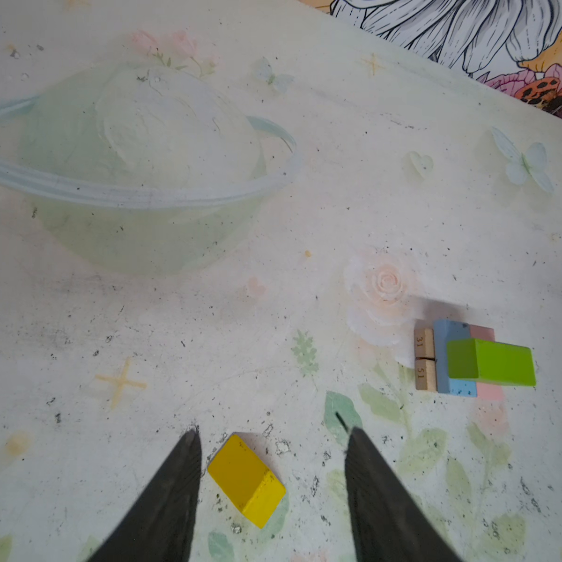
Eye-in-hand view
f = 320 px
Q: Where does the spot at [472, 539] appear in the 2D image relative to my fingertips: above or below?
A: below
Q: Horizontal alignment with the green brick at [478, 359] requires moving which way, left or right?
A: right
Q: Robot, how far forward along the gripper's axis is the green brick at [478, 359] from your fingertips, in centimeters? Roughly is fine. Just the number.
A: 13
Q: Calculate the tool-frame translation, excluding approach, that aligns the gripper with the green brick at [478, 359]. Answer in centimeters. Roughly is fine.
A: right 16 and down 8
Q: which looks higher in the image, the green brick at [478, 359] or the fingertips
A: the green brick at [478, 359]
